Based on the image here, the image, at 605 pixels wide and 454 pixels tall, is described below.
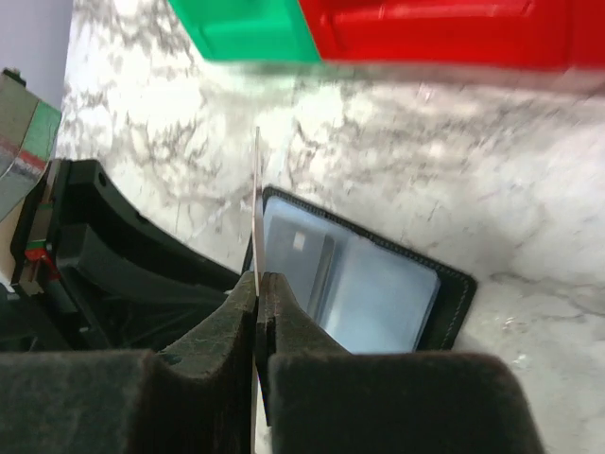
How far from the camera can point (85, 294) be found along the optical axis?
17.6 centimetres

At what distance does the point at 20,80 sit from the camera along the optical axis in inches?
5.64

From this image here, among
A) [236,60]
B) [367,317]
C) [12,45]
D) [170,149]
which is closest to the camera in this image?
[367,317]

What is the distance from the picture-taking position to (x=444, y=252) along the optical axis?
214 mm

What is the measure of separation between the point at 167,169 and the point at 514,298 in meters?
0.326

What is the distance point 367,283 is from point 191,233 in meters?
0.196

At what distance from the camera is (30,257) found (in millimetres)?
162

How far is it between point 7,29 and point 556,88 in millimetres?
711

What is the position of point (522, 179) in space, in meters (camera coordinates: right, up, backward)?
(0.100, 0.022, -0.191)

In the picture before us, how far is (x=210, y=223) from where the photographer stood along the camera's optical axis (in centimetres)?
35.1

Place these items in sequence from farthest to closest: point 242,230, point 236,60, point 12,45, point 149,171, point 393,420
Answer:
point 12,45 > point 149,171 > point 242,230 > point 236,60 > point 393,420

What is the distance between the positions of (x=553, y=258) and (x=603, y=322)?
0.030 m

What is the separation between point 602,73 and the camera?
17.2 centimetres

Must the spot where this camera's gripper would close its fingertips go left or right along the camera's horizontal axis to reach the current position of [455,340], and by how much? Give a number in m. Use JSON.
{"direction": "right", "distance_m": 0.090}

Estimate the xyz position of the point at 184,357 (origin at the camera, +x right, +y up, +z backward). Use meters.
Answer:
(-0.021, -0.023, -0.072)

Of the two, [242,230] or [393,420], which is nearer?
[393,420]

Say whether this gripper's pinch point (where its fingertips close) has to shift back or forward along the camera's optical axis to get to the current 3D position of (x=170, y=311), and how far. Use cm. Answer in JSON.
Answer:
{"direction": "forward", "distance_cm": 7.3}

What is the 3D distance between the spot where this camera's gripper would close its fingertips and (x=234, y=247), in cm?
18.4

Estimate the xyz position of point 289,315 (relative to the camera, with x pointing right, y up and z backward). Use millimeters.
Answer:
(-3, -21, -99)

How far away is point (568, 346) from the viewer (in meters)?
0.177

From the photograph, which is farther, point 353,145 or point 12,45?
point 12,45

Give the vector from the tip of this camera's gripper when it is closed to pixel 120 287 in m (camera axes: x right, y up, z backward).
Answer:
(-0.070, -0.008, -0.036)

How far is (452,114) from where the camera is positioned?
213 millimetres

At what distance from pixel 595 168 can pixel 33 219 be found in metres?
0.237

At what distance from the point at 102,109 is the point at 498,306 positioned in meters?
0.509

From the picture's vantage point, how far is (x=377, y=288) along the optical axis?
0.229 m
